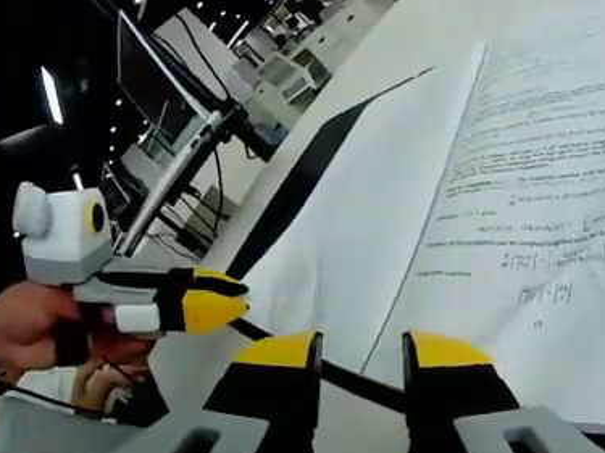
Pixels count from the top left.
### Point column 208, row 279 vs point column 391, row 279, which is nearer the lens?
Between point column 391, row 279 and point column 208, row 279, the nearer to the camera turns out to be point column 391, row 279.

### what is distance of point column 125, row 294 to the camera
Measured from the camera, point column 125, row 294 is 22.1 cm away.

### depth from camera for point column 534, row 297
Relative to the camera, point column 534, row 297 sits at a depth of 10.2 cm.

